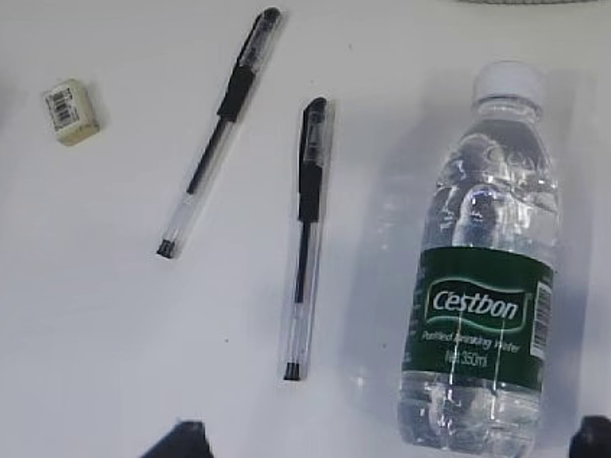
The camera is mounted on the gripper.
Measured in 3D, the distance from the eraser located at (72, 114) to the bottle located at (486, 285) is 26.2 centimeters.
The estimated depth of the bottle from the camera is 28.6 centimeters.
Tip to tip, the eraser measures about 3.5 centimeters.
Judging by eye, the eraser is 39.8 centimeters from the camera.
